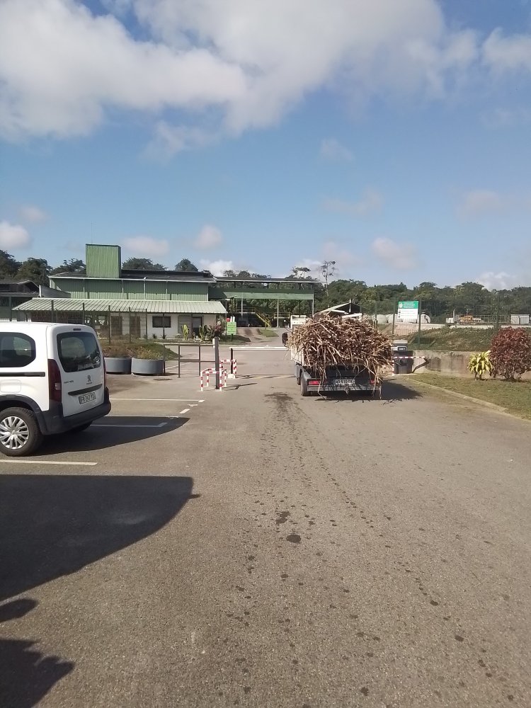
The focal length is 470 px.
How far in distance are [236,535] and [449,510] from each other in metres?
2.25

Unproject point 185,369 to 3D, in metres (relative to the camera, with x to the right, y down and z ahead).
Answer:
(-3.52, 0.67, 20.78)

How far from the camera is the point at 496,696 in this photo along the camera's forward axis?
2.41 m

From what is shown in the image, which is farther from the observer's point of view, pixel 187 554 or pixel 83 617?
pixel 187 554

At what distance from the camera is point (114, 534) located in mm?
4172

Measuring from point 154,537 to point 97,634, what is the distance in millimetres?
1291

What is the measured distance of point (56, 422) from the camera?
6570mm

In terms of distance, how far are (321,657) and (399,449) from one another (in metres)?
4.91

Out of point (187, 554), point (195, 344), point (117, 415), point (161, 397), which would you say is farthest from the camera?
point (195, 344)

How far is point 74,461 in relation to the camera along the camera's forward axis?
21.3 ft

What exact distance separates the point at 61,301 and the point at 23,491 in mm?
46863

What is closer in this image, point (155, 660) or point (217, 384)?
point (155, 660)

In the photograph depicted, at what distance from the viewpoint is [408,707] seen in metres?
2.32

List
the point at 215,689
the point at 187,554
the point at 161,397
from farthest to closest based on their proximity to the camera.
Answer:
the point at 161,397, the point at 187,554, the point at 215,689

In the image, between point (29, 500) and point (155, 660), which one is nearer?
point (155, 660)

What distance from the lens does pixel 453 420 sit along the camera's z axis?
9594 mm

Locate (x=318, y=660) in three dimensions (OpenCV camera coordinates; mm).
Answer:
(300, 1719, 2639)

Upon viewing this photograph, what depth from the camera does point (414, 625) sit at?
2959mm

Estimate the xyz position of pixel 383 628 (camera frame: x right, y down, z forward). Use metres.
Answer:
(0.73, 1.71, 2.92)

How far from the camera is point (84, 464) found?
6.36m

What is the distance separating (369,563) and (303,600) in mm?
760

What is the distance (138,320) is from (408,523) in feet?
127

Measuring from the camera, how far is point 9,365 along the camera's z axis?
6.54m
